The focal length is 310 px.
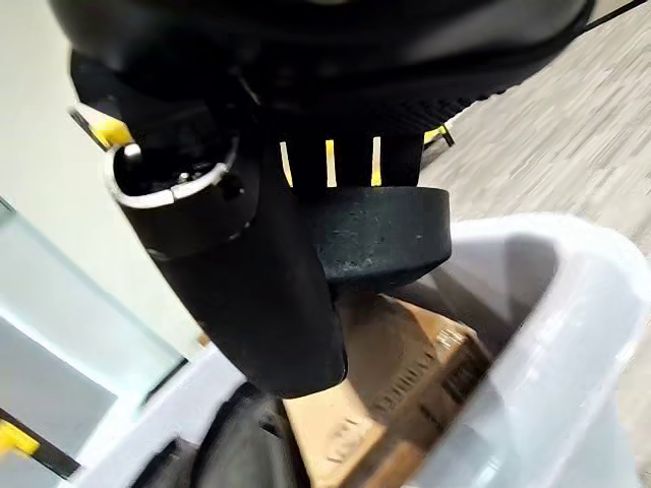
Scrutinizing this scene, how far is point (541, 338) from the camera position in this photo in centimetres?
10.7

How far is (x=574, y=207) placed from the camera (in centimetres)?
91.8

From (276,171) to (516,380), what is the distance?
0.339 feet

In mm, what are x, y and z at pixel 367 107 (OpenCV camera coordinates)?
(9, -30, 63)

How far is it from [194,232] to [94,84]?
0.100 feet

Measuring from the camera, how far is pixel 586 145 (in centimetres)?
114.9

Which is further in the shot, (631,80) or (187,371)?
(631,80)

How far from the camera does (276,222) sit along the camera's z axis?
68mm

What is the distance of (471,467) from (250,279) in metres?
0.091

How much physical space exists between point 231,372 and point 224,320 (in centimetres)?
36.3

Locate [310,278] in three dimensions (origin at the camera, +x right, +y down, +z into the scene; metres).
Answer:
(-0.003, 0.006, 0.077)

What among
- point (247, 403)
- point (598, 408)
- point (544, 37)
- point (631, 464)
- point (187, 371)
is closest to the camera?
point (544, 37)

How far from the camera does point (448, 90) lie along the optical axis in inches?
2.39

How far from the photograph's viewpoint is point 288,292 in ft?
0.244

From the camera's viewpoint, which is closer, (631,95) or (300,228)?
(300,228)

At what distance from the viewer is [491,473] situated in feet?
0.303

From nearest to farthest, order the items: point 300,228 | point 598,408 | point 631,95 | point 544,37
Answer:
1. point 544,37
2. point 300,228
3. point 598,408
4. point 631,95

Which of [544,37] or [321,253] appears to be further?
[321,253]

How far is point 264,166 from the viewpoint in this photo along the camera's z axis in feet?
0.211

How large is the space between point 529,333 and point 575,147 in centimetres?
148.0

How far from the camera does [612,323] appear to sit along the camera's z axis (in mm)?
101

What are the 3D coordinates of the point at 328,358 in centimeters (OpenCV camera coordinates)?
(0.1, 3.1, 8.9)

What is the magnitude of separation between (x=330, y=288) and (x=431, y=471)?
0.072 metres
